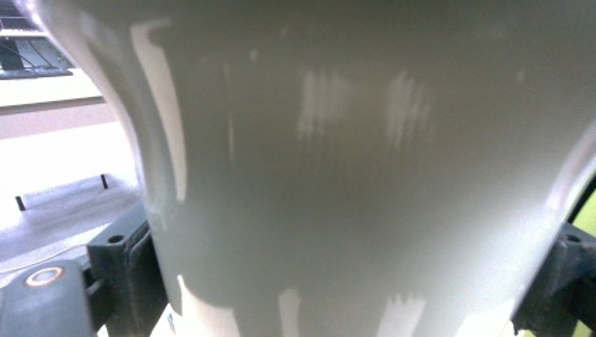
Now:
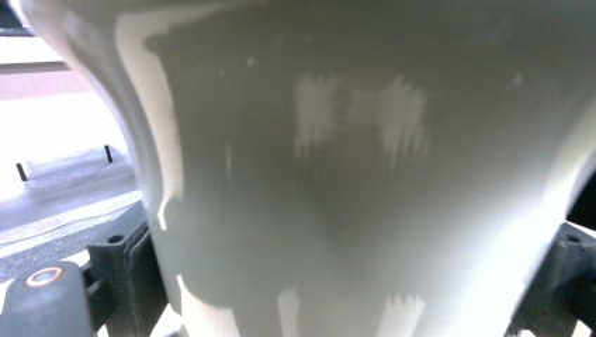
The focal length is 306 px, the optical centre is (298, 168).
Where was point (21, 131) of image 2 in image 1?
[26, 165]
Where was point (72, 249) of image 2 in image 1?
hidden
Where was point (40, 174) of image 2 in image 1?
[37, 203]
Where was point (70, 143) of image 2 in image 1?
[71, 174]
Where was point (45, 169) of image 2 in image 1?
[42, 198]
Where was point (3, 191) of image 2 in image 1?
[3, 221]
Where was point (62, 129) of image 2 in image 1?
[63, 161]
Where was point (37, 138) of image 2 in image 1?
[40, 170]
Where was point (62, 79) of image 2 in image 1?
[64, 115]
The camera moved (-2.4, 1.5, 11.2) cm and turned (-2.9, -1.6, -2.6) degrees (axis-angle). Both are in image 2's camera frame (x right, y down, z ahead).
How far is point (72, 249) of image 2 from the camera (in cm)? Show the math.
In image 1: hidden, so can't triangulate
Depth by eye ≈ 124.2 cm
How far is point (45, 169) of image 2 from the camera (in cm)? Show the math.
In image 1: (42, 198)
Lens distortion: small
Without the rotation = (42, 198) rotated by (2.9, 1.6, 2.6) degrees = (56, 171)
Shift in x = 56 − 45 = 11 px
Pixels from centre = 56 − 298 = -242 px
Depth = (focal length × move right − pixels from centre × move ahead) / shift = (306 × (-2.4) − (-242) × 11.2) / 11 = (-734.4 − (-2710.4)) / 11 = 1976 / 11 = 179.6 cm
